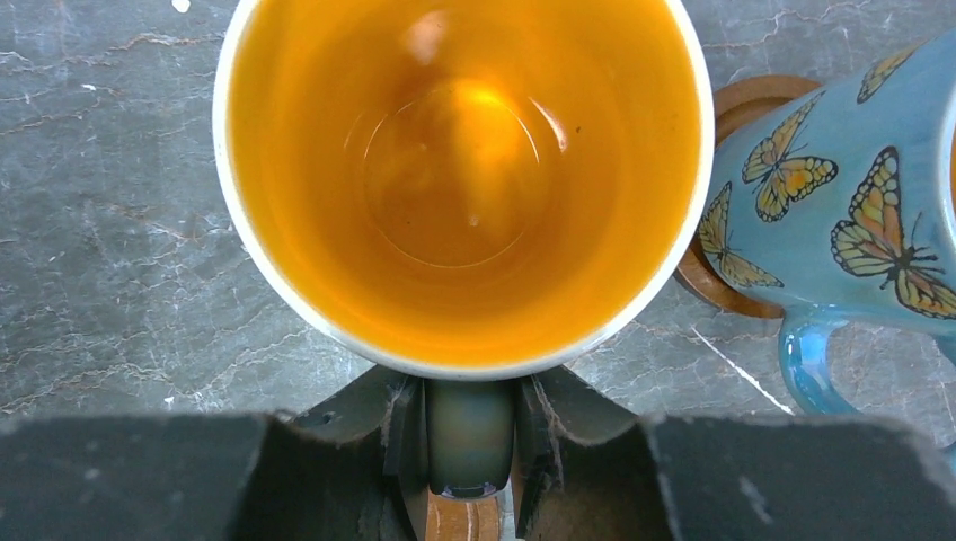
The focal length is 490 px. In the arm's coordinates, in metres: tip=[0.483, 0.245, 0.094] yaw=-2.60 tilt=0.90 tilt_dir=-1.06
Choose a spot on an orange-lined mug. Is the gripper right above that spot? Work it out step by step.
Orange-lined mug: pixel (466, 141)
Spot straight below the gripper: (470, 326)
Error right in the image: about -0.001 m
Error up in the image: about 0.058 m
Image right, in the arm's axes = (cos(yaw), sin(yaw)) = (cos(-2.60), sin(-2.60)) = (-0.857, -0.516)
Image up, in the arm's axes = (-sin(yaw), cos(yaw)) = (0.516, -0.857)
Move = error right * image right + error up * image up = -0.001 * (-0.857, -0.516) + 0.058 * (0.516, -0.857) = (0.031, -0.049) m
Target = tip + move = (0.483, 0.245) + (0.031, -0.049) = (0.514, 0.196) m
Length of the move = sqrt(0.031^2 + (-0.049)^2) = 0.058 m
Lined up (within 0.02 m)? 0.058 >= 0.02, so no
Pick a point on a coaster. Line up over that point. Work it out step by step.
Coaster: pixel (748, 98)
Spot straight below the gripper: (470, 326)
Error right in the image: about 0.125 m
Error up in the image: about 0.095 m
Image right, in the arm's axes = (cos(yaw), sin(yaw)) = (cos(-2.60), sin(-2.60)) = (-0.857, -0.516)
Image up, in the arm's axes = (-sin(yaw), cos(yaw)) = (0.516, -0.857)
Move = error right * image right + error up * image up = 0.125 * (-0.857, -0.516) + 0.095 * (0.516, -0.857) = (-0.058, -0.146) m
Target = tip + move = (0.483, 0.245) + (-0.058, -0.146) = (0.425, 0.099) m
Length of the move = sqrt((-0.058)^2 + (-0.146)^2) = 0.157 m
Already lined up (within 0.02 m)? 0.157 >= 0.02, so no
